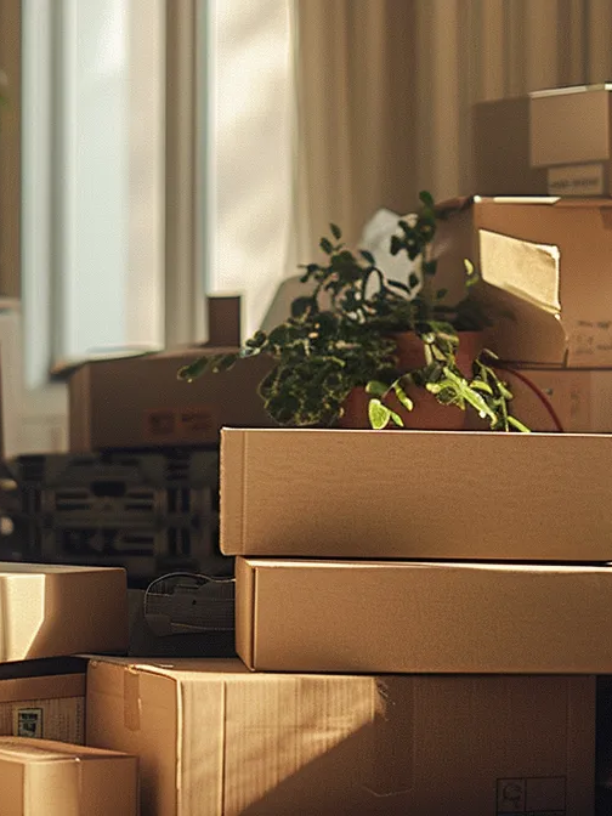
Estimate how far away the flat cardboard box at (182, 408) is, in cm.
349.6
